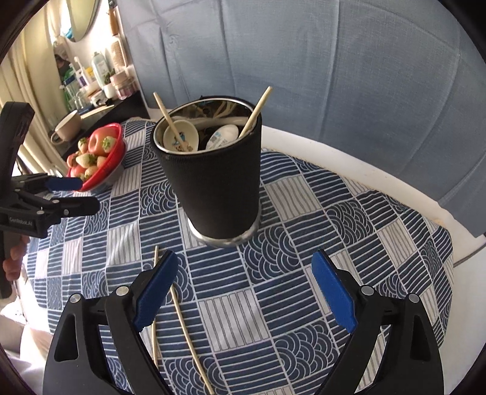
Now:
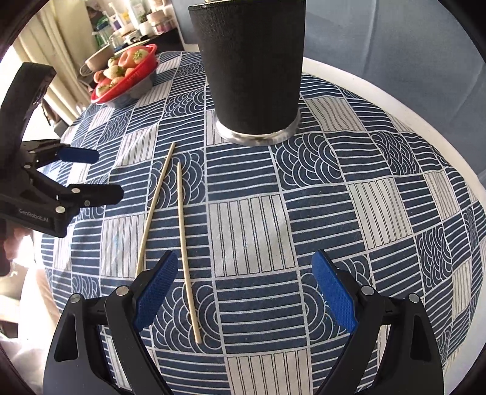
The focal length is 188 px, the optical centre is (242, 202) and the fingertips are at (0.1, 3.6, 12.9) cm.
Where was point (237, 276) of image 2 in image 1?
[230, 349]
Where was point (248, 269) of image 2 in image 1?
[236, 344]
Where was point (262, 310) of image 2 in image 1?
[251, 367]
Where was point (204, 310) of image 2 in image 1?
[211, 373]
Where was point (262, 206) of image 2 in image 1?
[238, 299]
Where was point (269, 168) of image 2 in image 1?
[239, 268]
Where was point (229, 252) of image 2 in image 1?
[221, 335]
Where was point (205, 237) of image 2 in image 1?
[200, 326]
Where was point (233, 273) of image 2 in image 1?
[226, 347]
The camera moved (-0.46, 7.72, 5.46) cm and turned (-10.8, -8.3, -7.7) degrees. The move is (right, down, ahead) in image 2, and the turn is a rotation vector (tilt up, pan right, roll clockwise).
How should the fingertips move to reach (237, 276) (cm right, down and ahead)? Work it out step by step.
Same point in image 1: (230, 349)
Lens distortion: too large to triangulate
Estimated depth: about 15.3 cm
Right of the camera: about -0.4 cm
Down from the camera: about 6.4 cm
From the fingertips = (right, down, depth) - fingertips = (-0.4, 6.4, 15.3) - (0.1, 3.6, 12.9) = (-0.5, 2.8, 2.4) cm
Between the fingers? no
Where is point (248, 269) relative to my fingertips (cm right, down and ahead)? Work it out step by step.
Same point in image 1: (236, 344)
Lens distortion: too large to triangulate
Estimated depth: about 15.5 cm
Right of the camera: about 0.5 cm
Down from the camera: about 5.9 cm
From the fingertips = (right, down, depth) - fingertips = (0.5, 5.9, 15.5) - (0.1, 3.6, 12.9) = (0.4, 2.3, 2.6) cm
Between the fingers? no
